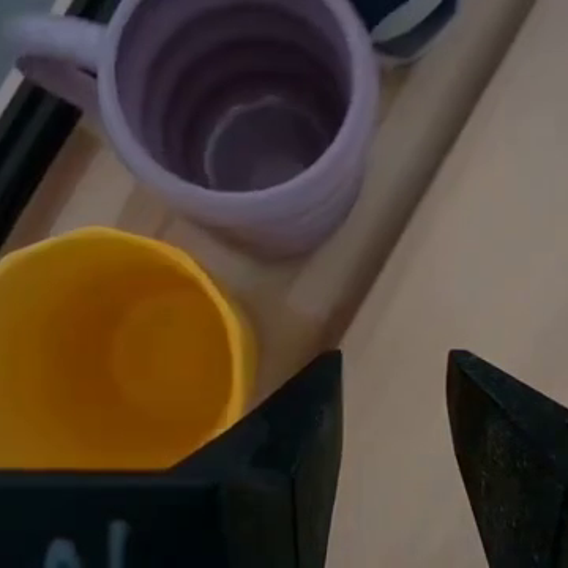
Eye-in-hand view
Query: How far away is the small lavender ceramic mug located at <224, 85> from the hand's fingertips?
Result: I'd put it at 139 millimetres.
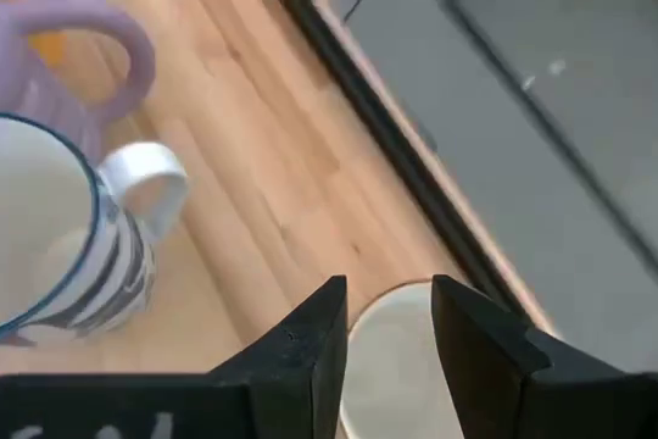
Query: How far away is the pale white-teal mug located at <27, 281> from the hand's fingertips?
Result: I'd put it at 137 millimetres.
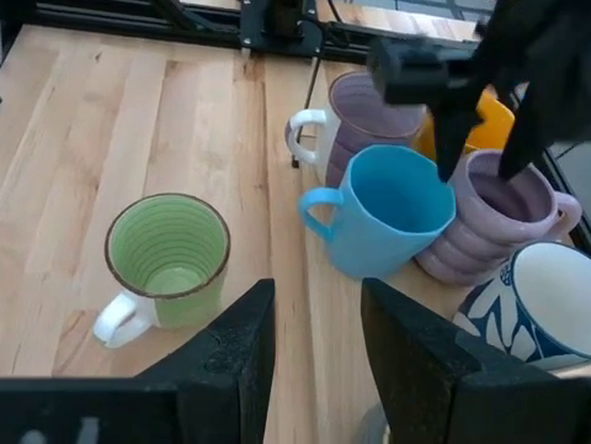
Query: How far away is the light green mug located at <169, 234> from the hand's fingertips?
Result: I'd put it at 251 millimetres.
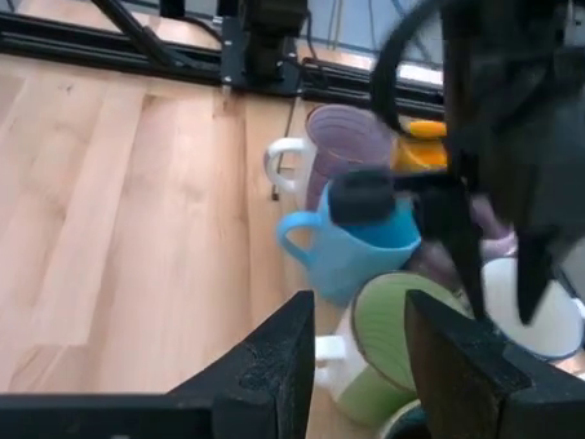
Query: How far away is the light green mug located at <363, 375> from the hand's fingertips?
Result: I'd put it at 175 millimetres.
